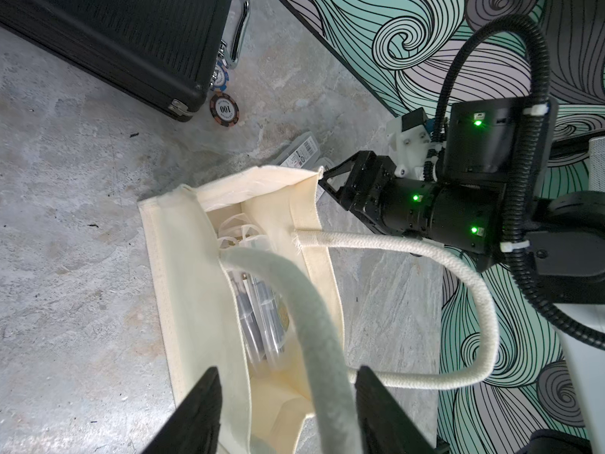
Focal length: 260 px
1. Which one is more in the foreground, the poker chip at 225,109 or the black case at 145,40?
the black case
